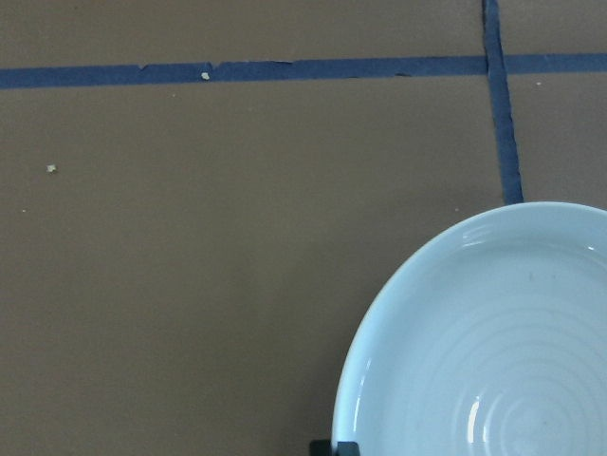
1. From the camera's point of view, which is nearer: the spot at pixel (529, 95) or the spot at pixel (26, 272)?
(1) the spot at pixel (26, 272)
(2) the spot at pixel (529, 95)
1
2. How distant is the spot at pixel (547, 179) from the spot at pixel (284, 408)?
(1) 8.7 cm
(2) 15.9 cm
2
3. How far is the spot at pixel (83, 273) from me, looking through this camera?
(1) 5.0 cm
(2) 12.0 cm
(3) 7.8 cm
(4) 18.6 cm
4
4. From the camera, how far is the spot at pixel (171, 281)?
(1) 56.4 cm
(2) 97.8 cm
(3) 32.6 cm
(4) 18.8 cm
4
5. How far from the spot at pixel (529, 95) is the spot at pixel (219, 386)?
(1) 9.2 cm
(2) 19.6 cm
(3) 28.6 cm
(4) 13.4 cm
2
